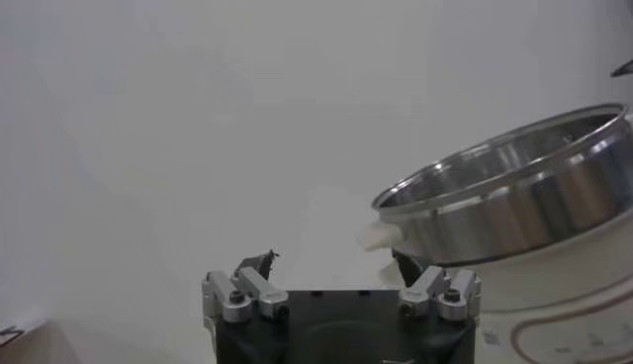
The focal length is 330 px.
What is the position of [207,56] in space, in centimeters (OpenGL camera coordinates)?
(-23.4, 26.7, -68.4)

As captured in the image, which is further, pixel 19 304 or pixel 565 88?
pixel 565 88

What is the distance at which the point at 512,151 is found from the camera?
488mm

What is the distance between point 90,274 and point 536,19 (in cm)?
116.3

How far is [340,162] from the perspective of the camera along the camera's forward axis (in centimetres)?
71.9

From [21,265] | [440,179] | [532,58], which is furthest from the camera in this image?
[532,58]

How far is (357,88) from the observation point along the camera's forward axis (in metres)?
0.716

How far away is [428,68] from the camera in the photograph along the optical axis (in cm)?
73.1

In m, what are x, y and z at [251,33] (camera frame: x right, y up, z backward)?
(-0.141, 0.319, -0.690)

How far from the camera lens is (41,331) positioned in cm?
69.1

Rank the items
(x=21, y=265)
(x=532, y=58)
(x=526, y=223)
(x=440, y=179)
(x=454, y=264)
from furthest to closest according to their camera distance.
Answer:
(x=532, y=58) → (x=21, y=265) → (x=440, y=179) → (x=454, y=264) → (x=526, y=223)

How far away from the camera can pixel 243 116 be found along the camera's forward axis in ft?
2.285

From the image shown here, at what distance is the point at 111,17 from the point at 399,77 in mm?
620

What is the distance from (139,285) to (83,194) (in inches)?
8.91

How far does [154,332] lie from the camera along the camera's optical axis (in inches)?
27.86

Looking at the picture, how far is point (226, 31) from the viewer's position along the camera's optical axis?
2.249 ft

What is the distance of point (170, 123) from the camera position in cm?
68.5

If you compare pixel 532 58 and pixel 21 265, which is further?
pixel 532 58

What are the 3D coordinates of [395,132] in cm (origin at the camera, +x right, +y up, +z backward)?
(17.2, 11.4, -72.6)

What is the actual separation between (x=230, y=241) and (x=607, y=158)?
63.4 centimetres

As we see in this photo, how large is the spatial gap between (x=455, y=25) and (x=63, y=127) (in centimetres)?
87.9

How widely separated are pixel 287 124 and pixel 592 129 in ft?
1.682

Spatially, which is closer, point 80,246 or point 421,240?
point 421,240
